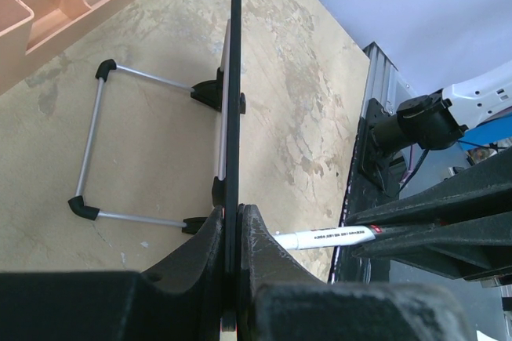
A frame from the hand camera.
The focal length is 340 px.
gap fingertips the organizer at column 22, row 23 (inches): 7.6
